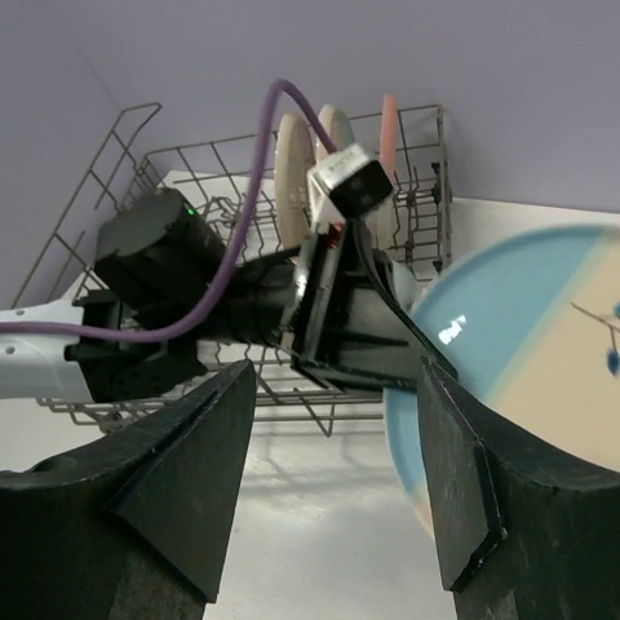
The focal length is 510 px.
In this image, should the gripper shift left or right to widen the gap between itself and the light blue plate located at <491, 297>? Return JSON.
Answer:
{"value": "left"}
i want the blue-and-cream plate located at <606, 336> where the light blue plate located at <491, 297> is. how far left/right, up/down and forward/back in camera terms? Answer in m. Count right and down and forward as positive. Return JSON.
Answer:
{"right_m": -0.056, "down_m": -0.021, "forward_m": 0.025}
